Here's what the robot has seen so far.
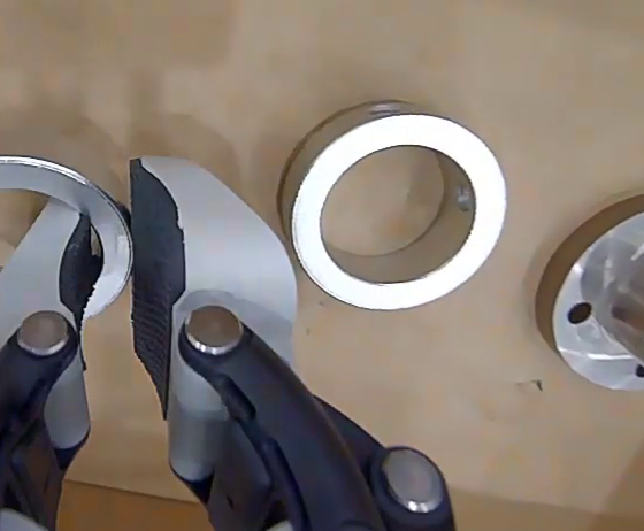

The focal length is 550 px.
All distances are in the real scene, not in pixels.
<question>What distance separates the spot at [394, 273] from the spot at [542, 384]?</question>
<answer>2.7 in</answer>
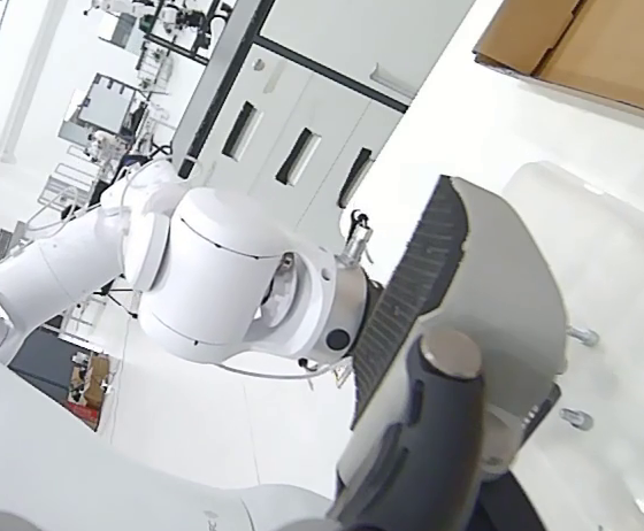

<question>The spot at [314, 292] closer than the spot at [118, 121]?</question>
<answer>yes</answer>
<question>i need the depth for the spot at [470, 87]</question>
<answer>29.2 in</answer>
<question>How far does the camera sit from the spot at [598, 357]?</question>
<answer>18.7 in</answer>
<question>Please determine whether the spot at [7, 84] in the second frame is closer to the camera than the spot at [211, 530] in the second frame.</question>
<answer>no</answer>
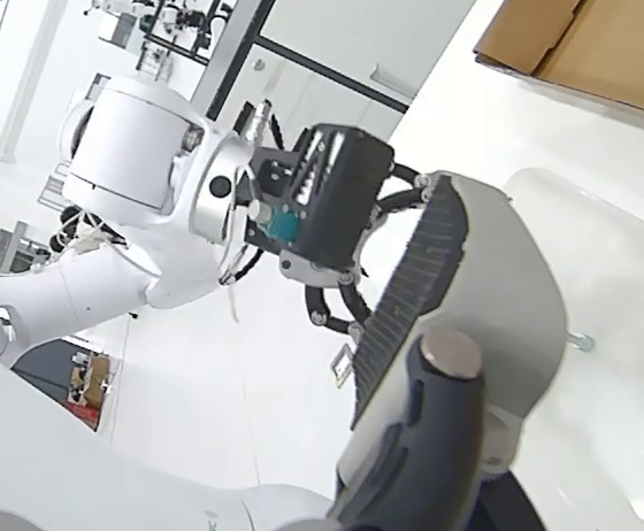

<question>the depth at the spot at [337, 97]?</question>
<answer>46.8 in</answer>
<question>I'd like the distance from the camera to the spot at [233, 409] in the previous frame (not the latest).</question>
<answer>135.2 in</answer>
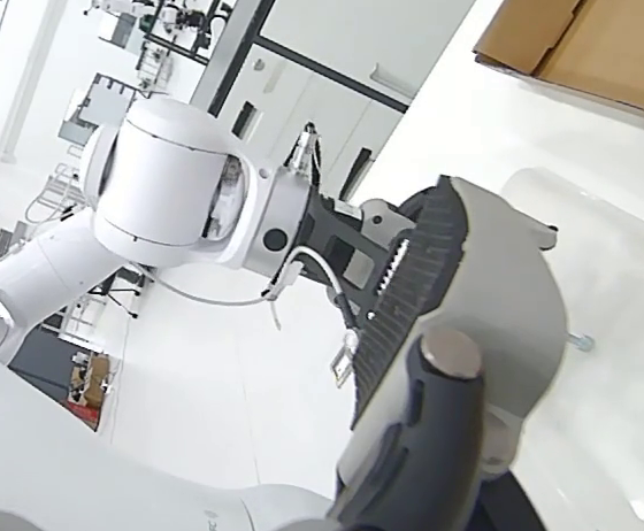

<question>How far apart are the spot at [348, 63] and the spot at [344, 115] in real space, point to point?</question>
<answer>4.4 in</answer>
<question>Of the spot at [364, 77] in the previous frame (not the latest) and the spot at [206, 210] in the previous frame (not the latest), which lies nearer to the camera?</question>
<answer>the spot at [206, 210] in the previous frame (not the latest)</answer>
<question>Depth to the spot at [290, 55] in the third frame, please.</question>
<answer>43.8 in</answer>
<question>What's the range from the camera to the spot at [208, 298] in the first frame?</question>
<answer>3.8 in</answer>
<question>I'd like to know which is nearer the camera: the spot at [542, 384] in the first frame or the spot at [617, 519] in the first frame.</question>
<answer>the spot at [542, 384] in the first frame</answer>
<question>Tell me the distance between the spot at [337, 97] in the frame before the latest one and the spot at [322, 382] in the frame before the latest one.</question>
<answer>72.6 in</answer>
